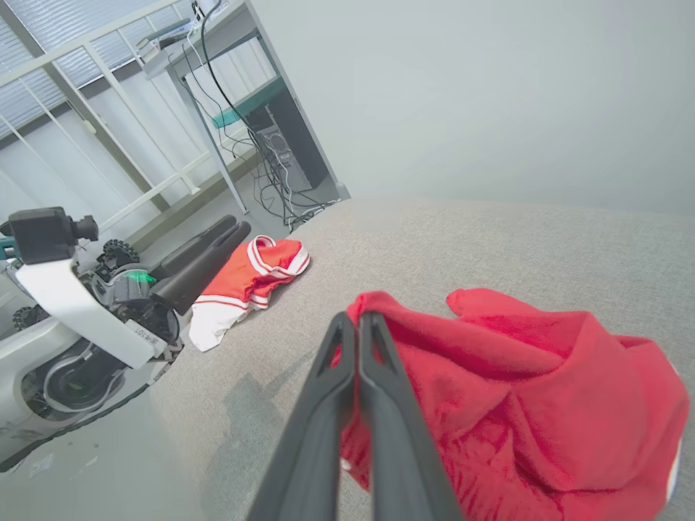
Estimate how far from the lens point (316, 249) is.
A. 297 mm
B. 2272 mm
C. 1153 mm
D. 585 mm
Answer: D. 585 mm
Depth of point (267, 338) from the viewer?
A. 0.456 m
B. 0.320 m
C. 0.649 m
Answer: A. 0.456 m
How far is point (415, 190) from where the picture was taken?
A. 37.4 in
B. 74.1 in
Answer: A. 37.4 in
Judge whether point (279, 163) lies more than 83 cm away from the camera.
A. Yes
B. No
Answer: A. Yes
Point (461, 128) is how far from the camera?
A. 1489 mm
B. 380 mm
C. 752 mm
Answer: C. 752 mm
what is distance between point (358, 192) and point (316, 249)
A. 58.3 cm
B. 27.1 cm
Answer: A. 58.3 cm
